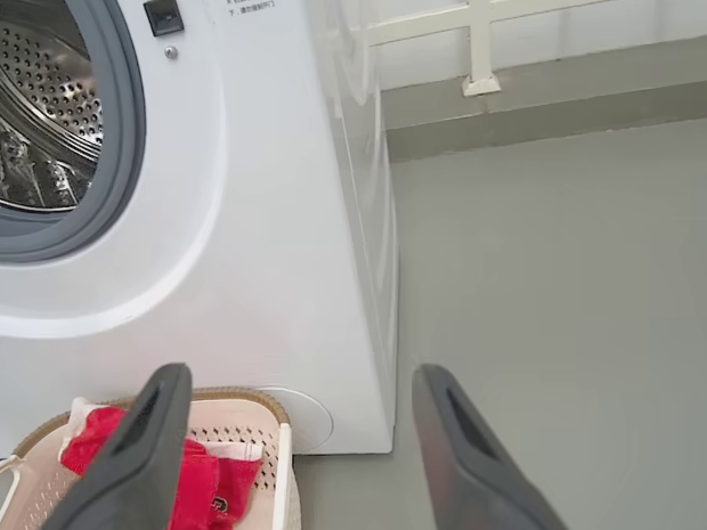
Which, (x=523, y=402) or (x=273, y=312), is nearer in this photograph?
(x=273, y=312)

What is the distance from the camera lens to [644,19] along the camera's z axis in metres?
1.25

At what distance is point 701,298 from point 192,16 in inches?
25.02

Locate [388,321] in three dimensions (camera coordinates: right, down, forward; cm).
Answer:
(3.9, 6.4, 62.7)

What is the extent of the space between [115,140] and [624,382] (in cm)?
53.7

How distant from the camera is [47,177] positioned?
2.381 feet

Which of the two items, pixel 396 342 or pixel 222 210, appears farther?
pixel 396 342

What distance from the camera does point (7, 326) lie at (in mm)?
502

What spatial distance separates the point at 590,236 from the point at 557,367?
0.28 m

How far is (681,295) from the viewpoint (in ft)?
2.32

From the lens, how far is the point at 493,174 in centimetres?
107.1

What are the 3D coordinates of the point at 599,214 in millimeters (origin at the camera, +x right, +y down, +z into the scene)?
(359, -70, 887)

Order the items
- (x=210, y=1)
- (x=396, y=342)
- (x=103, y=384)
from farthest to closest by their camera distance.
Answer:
(x=396, y=342) > (x=103, y=384) > (x=210, y=1)

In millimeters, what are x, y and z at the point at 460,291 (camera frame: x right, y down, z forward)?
(146, 38, 794)

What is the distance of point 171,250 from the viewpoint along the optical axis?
1.481 ft

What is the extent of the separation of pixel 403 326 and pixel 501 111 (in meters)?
0.57

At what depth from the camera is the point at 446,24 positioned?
1.17m

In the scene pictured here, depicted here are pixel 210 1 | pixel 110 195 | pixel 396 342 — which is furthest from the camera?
pixel 396 342

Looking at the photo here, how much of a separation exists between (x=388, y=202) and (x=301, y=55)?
16.47 inches

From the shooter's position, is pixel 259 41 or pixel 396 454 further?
pixel 396 454

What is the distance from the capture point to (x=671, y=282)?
2.392ft

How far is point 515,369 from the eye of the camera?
2.130 ft

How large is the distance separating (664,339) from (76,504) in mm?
694
